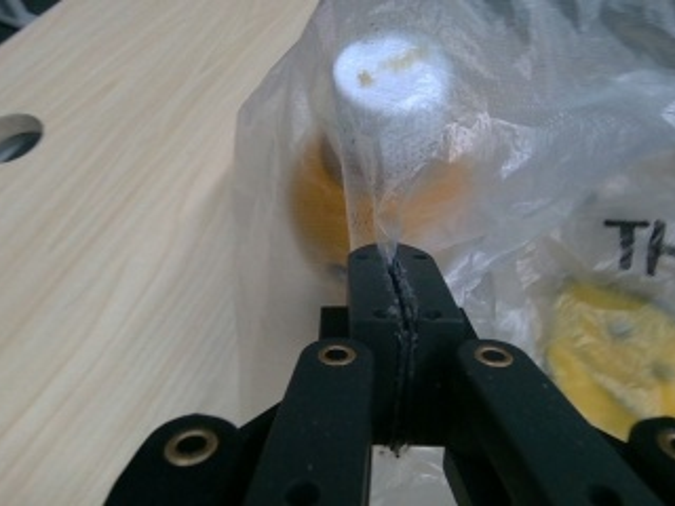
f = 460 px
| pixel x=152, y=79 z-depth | 14.1 in |
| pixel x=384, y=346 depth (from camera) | 3.2 in |
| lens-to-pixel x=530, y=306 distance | 9.3 in |
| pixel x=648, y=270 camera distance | 9.0 in |
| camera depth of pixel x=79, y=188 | 11.9 in |
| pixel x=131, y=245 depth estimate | 10.9 in |
